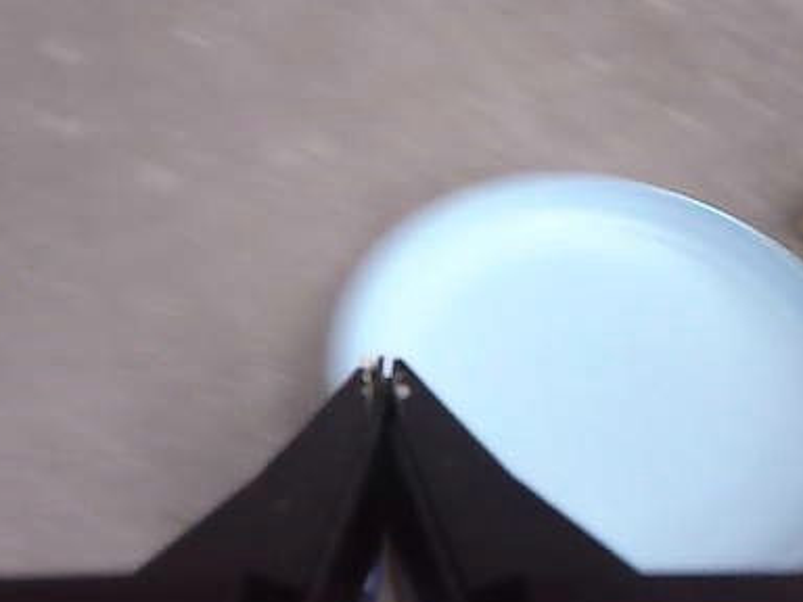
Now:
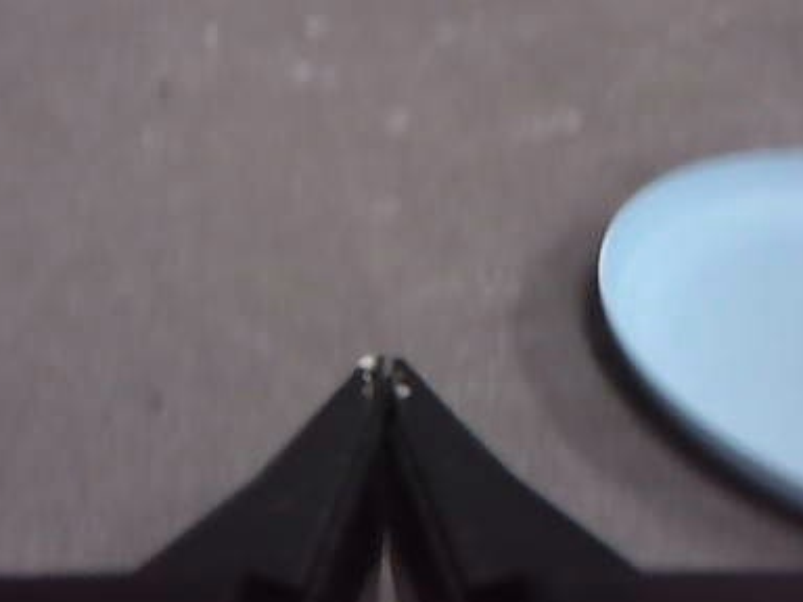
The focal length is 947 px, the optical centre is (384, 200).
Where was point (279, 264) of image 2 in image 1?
[63, 387]
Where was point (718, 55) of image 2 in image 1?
[456, 25]
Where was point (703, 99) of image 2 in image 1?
[441, 89]
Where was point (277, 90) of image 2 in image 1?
[40, 157]
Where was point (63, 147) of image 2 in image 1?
out of view
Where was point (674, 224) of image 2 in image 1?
[404, 275]
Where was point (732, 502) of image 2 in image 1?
hidden
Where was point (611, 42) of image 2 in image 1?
[359, 26]
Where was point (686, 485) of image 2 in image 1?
hidden
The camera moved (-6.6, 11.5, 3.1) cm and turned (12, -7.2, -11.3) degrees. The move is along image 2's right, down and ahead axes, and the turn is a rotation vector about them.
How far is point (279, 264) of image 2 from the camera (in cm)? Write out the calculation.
Same point in image 1: (63, 387)
Lens distortion: small
Corrected for the turn = (63, 387) rotated by (-12, 7.2, 11.3) degrees = (126, 534)
Shift in y = 534 − 264 = 270 px
Pixels from centre = 534 − 200 = 334 px
Depth = (focal length × move down − pixels from centre × move ahead) ÷ shift = (947 × 11.5 − 334 × 3.1) ÷ 270 = (10890.5 − 1035.4) ÷ 270 = 9855.1 ÷ 270 = 36.5 cm
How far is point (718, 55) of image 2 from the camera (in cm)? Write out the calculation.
Same point in image 1: (456, 25)
Lens distortion: small
Corrected for the turn = (456, 25) rotated by (-12, 7.2, 11.3) degrees = (589, 252)
Shift in y = 252 − 55 = 197 px
Pixels from centre = 252 − 200 = 52 px
Depth = (focal length × move down − pixels from centre × move ahead) ÷ shift = (947 × 11.5 − 52 × 3.1) ÷ 197 = (10890.5 − 161.2) ÷ 197 = 10729.3 ÷ 197 = 54.5 cm
